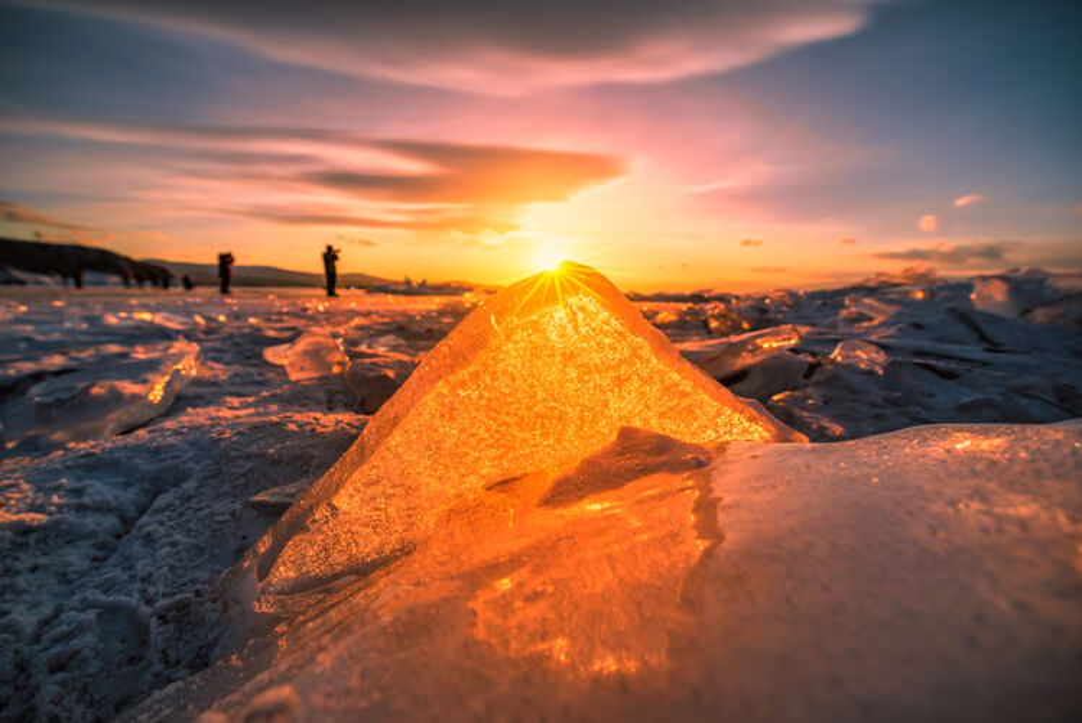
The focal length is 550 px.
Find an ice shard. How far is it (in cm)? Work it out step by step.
Pixel: (493, 427)
Opposite edges: (220, 587), (666, 340)
Span in the image = √((666 - 220)² + (587 - 340)²) = 510 px
Real span ≈ 58.0 cm
Depth = focal length × real span / span in the image = 550 × 58.0 / 510 = 62.5 cm
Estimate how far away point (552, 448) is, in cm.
63.9
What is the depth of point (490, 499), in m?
0.600
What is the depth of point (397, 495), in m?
0.600
